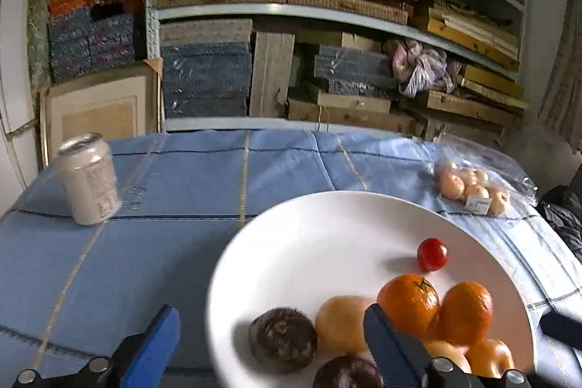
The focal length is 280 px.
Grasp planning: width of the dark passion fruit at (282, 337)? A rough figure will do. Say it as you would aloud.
Four centimetres.
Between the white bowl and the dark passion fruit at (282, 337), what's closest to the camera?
The dark passion fruit.
